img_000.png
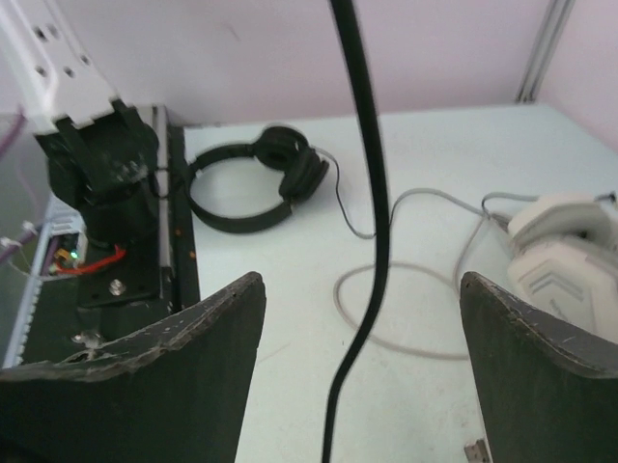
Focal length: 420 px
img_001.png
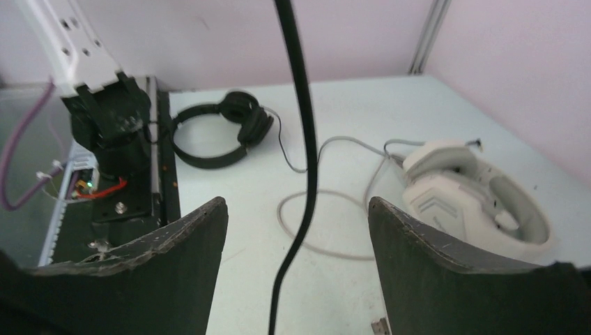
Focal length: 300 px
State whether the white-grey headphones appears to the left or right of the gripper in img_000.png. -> Right
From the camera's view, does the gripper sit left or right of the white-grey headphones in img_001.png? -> Left
